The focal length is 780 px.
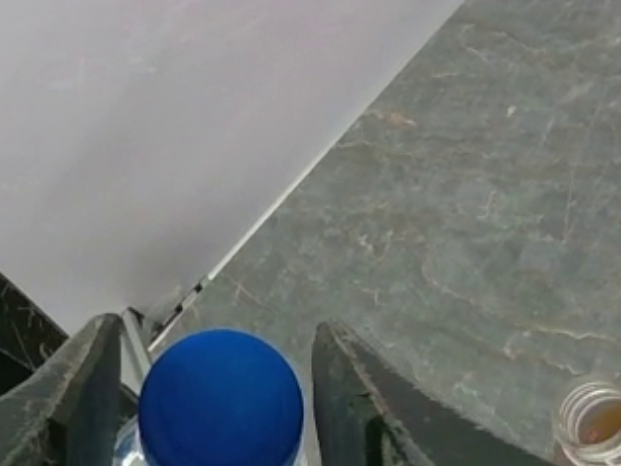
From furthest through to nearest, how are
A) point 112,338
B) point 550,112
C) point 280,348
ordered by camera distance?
1. point 280,348
2. point 550,112
3. point 112,338

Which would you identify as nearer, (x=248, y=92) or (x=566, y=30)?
(x=566, y=30)

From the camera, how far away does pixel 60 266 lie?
2.494 feet

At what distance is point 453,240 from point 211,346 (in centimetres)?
44.9

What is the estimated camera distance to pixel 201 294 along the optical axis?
2.438ft

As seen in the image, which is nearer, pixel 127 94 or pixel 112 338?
pixel 112 338

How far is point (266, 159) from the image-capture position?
0.80m

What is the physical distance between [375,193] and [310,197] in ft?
0.25

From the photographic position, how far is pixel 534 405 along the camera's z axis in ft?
1.52

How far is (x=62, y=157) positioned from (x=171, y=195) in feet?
0.39

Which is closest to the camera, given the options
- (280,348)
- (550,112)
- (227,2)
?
(550,112)

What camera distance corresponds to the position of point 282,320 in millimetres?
646

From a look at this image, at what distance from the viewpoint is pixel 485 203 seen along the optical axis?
1.881 feet

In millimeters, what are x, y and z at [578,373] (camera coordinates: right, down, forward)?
(151, 80, 458)

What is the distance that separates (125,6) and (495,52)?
0.32 m

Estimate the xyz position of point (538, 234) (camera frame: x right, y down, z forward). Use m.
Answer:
(0.148, 0.001, 0.529)

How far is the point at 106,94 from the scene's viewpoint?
2.298 ft

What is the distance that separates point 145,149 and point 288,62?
16.3 cm

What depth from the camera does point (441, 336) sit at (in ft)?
1.75

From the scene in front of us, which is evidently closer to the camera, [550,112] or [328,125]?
[550,112]

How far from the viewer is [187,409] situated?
134 mm

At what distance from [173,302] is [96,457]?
0.73 metres

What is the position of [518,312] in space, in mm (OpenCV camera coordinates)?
(130, 50, 505)
